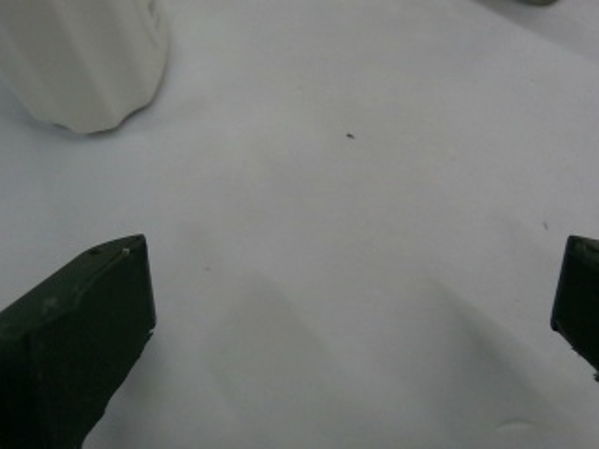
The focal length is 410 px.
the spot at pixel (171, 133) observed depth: 0.146 metres.
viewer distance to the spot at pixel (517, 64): 0.163 metres.
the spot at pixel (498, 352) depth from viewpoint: 0.110 metres.
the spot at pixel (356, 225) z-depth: 0.128 metres.
